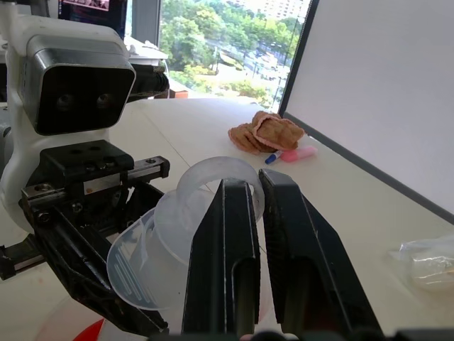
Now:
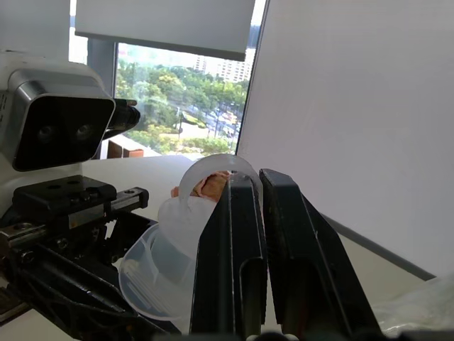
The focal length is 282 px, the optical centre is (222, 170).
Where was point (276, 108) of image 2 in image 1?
[326, 52]
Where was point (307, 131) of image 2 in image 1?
[357, 78]
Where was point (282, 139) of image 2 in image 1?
[330, 86]
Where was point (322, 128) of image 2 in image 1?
[374, 76]
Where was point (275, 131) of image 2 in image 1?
[323, 76]
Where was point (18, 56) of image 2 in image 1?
moved
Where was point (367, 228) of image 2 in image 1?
[405, 177]
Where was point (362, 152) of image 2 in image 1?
[413, 102]
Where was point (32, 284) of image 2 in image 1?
on the gripper
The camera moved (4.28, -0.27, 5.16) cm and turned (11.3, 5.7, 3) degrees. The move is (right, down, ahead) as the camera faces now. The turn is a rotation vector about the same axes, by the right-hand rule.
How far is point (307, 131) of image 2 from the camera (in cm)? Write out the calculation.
Same point in image 1: (357, 78)
Lens distortion: small
Corrected for the turn = (357, 78) rotated by (-11.3, -5.7, -3) degrees = (316, 133)
Shift in x = 316 − 307 = 9 px, too small to triangulate
Depth ≈ 72.4 cm
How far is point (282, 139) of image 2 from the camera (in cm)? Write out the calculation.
Same point in image 1: (330, 86)
Lens distortion: small
Corrected for the turn = (330, 86) rotated by (-11.3, -5.7, -3) degrees = (293, 141)
Shift in x = 293 − 282 = 11 px
Pixels from centre = 293 − 222 = 71 px
Depth = (focal length × move right − pixels from centre × move ahead) / shift = (282 × 4.28 − 71 × 5.16) / 11 = (1206.96 − 366.36) / 11 = 840.6 / 11 = 76.4 cm
